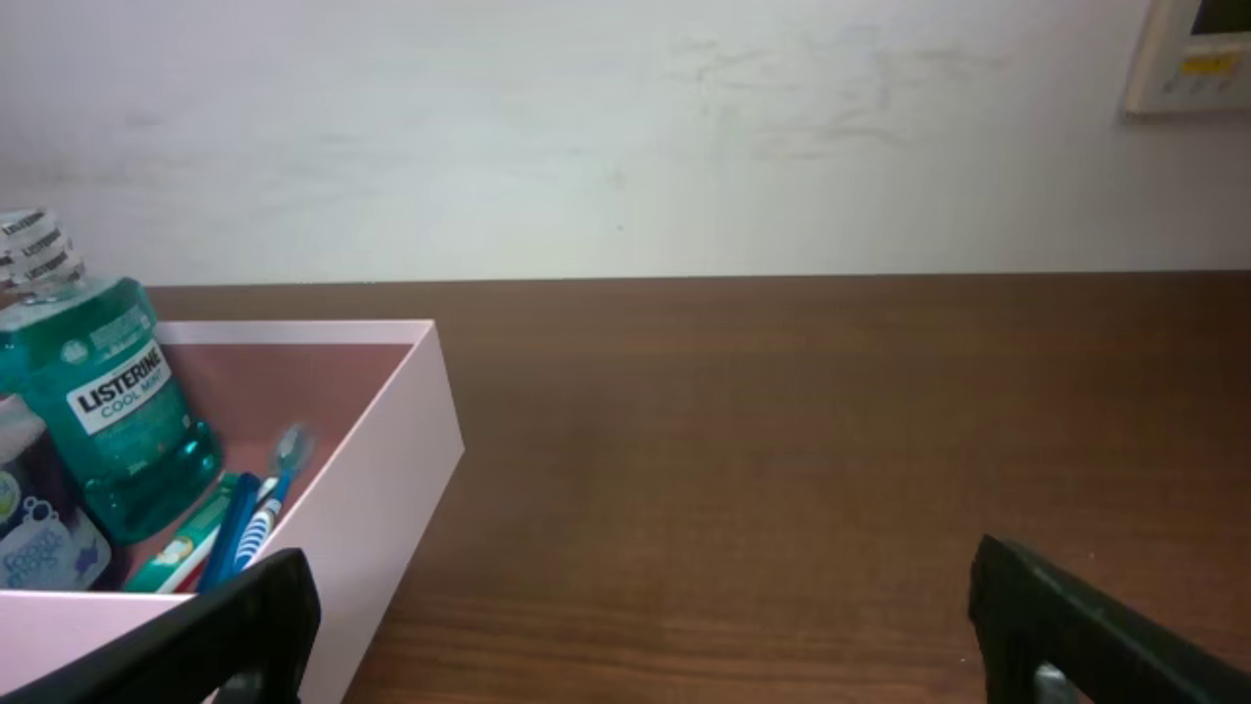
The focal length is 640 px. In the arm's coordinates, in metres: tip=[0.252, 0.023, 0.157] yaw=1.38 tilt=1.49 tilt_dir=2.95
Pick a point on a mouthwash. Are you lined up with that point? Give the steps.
Mouthwash: pixel (85, 368)
Where the gripper would land if lowered straight down: below the image
Offset right in the image ≈ -0.265 m
Offset up in the image ≈ 0.195 m
Image right, in the arm's axes = (cos(yaw), sin(yaw)) = (cos(1.38), sin(1.38)) = (0.190, 0.982)
Image up, in the arm's axes = (-sin(yaw), cos(yaw)) = (-0.982, 0.190)
Move = offset right · image right + offset up · image up = -0.265 · (0.190, 0.982) + 0.195 · (-0.982, 0.190) = (-0.242, -0.223) m
New position = tip + move = (0.252, 0.023) + (-0.242, -0.223) = (0.010, -0.200) m
Distance to move = √((-0.242)² + (-0.223)²) = 0.329 m
Lined up (within 0.02 m)? 0.329 ≥ 0.02, so no
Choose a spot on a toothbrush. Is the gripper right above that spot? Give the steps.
Toothbrush: pixel (294, 450)
Where the gripper would land if lowered straight down: below the image
Offset right in the image ≈ -0.213 m
Offset up in the image ≈ 0.246 m
Image right, in the arm's axes = (cos(yaw), sin(yaw)) = (cos(1.38), sin(1.38)) = (0.190, 0.982)
Image up, in the arm's axes = (-sin(yaw), cos(yaw)) = (-0.982, 0.190)
Move = offset right · image right + offset up · image up = -0.213 · (0.190, 0.982) + 0.246 · (-0.982, 0.190) = (-0.282, -0.162) m
New position = tip + move = (0.252, 0.023) + (-0.282, -0.162) = (-0.030, -0.139) m
Distance to move = √((-0.282)² + (-0.162)²) = 0.325 m
Lined up (within 0.02 m)? 0.325 ≥ 0.02, so no
